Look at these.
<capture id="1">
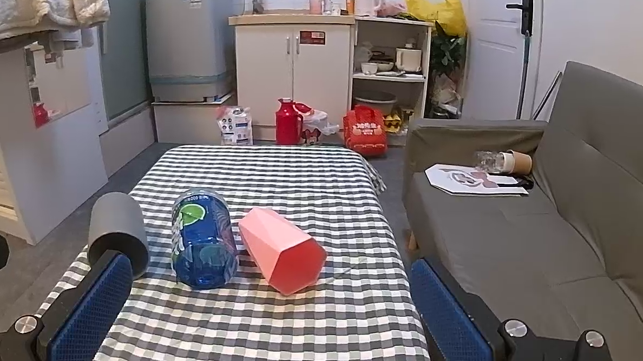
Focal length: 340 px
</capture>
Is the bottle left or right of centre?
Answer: left
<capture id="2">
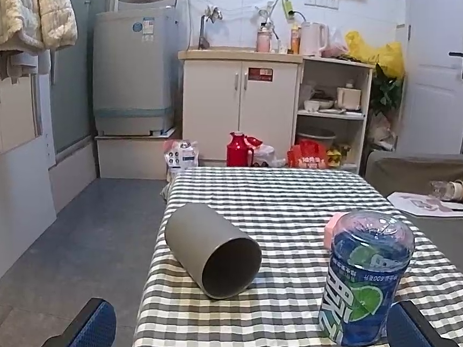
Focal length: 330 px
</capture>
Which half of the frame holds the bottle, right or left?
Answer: right
